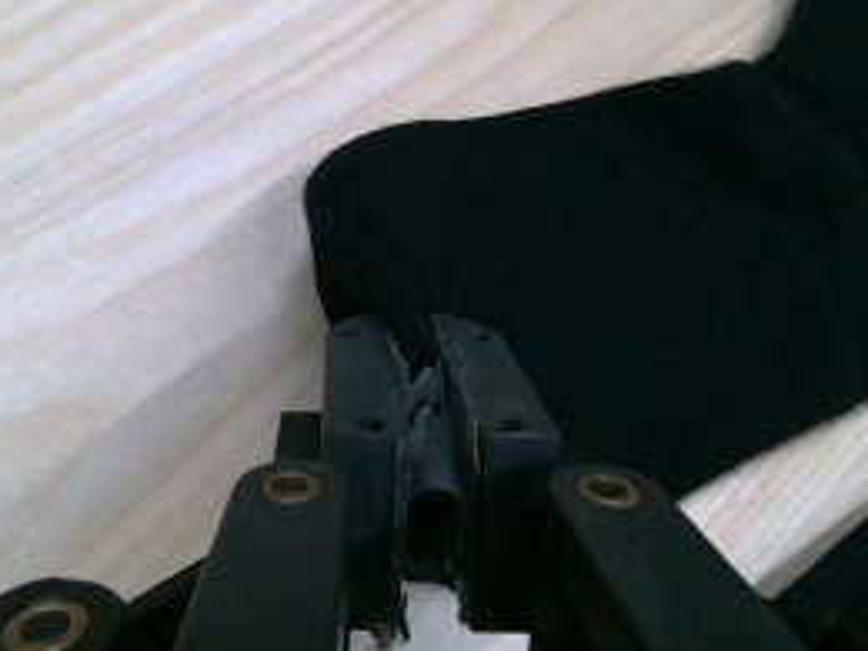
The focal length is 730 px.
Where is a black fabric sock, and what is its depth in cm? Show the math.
Pixel: (729, 235)
Endpoints: (667, 80), (798, 430)
Size in pixels = √((798 − 667)² + (430 − 80)²) = 374 px
Real size ≈ 8.3 cm
Distance = focal length × real size ÷ size in pixels = 730 × 8.3 ÷ 374 = 16.2 cm
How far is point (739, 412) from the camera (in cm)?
13.9
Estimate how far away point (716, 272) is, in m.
0.151
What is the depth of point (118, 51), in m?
0.138
